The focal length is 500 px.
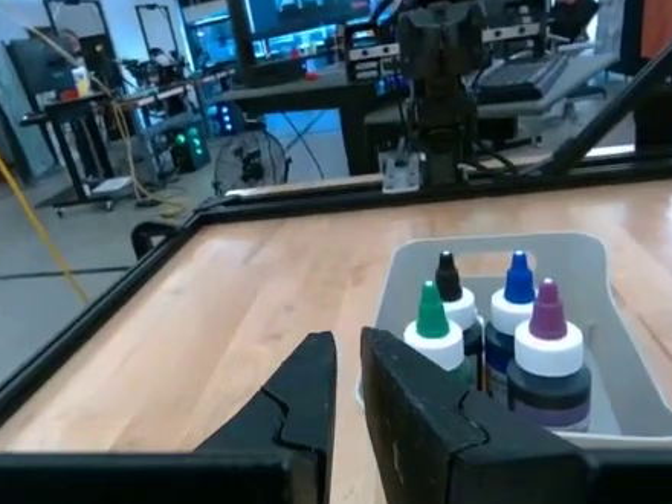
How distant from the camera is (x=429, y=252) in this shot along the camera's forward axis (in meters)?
0.373

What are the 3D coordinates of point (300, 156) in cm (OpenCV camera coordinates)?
(-26.0, -67.0, 347.6)

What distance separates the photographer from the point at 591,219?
22.67 inches

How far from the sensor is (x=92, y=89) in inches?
142.20

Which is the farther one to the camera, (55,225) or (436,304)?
(55,225)

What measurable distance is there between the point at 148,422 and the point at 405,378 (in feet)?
1.091

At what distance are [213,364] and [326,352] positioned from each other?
0.349 m

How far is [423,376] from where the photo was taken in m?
0.081

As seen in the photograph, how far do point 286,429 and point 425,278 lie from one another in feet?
1.064

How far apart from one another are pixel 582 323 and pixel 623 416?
0.088 meters

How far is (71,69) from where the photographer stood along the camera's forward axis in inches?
144.82

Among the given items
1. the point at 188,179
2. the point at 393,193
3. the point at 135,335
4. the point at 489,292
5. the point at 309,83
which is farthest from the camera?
the point at 188,179

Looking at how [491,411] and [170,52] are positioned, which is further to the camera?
[170,52]

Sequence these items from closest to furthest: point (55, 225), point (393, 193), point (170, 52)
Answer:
point (393, 193)
point (55, 225)
point (170, 52)

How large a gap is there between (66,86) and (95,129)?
382 millimetres

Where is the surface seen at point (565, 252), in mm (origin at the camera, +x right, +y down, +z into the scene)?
(158, 1, 354)

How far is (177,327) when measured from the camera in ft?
1.577

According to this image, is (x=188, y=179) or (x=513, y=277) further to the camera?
(x=188, y=179)

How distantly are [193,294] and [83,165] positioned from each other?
3974mm

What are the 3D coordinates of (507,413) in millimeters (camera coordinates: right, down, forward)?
(23, 22, 69)

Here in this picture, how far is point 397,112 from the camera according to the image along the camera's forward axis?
1.039m

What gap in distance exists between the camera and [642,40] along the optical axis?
12.100ft

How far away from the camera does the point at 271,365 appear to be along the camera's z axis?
40.2 cm
